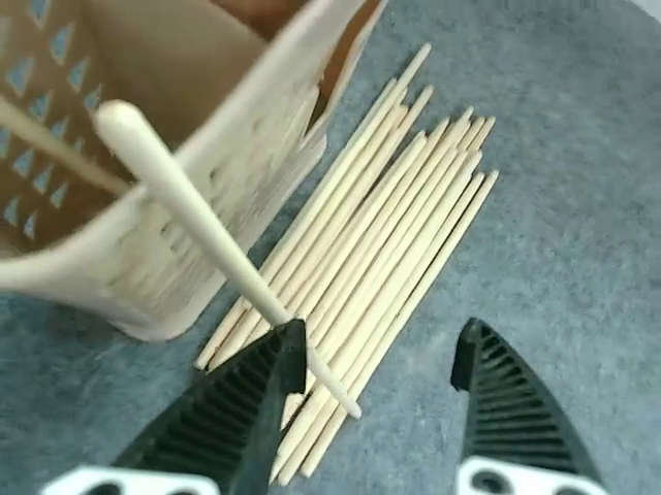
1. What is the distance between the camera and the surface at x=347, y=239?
The depth is 241 millimeters.
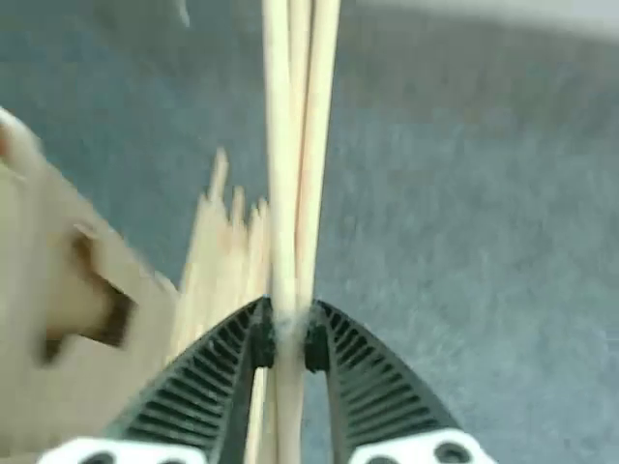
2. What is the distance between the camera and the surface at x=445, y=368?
The depth is 262 millimeters.
